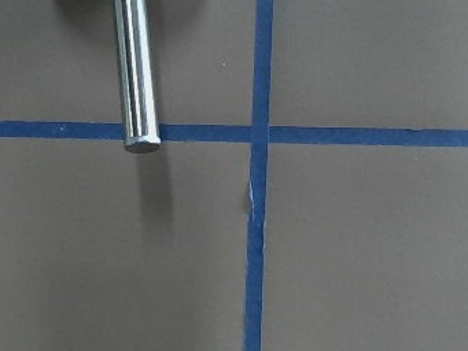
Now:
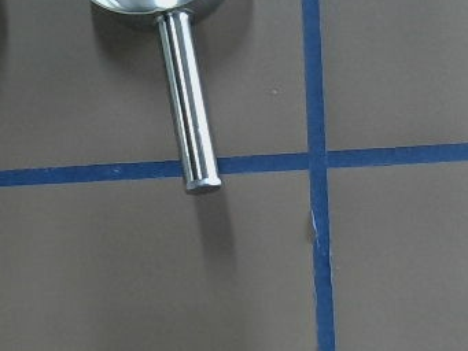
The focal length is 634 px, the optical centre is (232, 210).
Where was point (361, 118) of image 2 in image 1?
[305, 97]
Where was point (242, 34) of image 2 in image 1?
[197, 6]
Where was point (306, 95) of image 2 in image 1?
[254, 70]
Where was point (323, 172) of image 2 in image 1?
[264, 146]
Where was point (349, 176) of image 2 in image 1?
[288, 152]
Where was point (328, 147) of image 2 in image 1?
[271, 122]
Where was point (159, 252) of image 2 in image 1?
[98, 212]
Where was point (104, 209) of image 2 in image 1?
[47, 165]
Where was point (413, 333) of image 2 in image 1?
[338, 308]
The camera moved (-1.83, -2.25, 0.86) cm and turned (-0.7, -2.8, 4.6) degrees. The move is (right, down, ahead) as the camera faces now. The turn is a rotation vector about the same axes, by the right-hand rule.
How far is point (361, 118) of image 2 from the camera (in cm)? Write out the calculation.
Match in image 1: (305, 97)
Lens distortion: small
With the camera's turn undone = (305, 97) rotated by (0.7, 2.8, -4.6) degrees = (327, 81)
Parallax in y = 81 − 118 = -37 px
Pixels from centre = 81 − 210 = -129 px
Depth = (focal length × move down − pixels from centre × move ahead) / parallax = (634 × (-2.25) − (-129) × 0.86) / (-37) = (-1426.5 − (-110.94)) / (-37) = -1315.56 / (-37) = 35.6 cm
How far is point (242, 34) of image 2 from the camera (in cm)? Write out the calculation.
Match in image 1: (197, 6)
Lens distortion: small
With the camera's turn undone = (197, 6) rotated by (0.7, 2.8, -4.6) degrees = (211, 0)
Parallax in y = 0 − 34 = -34 px
Pixels from centre = 0 − 210 = -210 px
Depth = (focal length × move down − pixels from centre × move ahead) / parallax = (634 × (-2.25) − (-210) × 0.86) / (-34) = (-1426.5 − (-180.6)) / (-34) = -1245.9 / (-34) = 36.6 cm
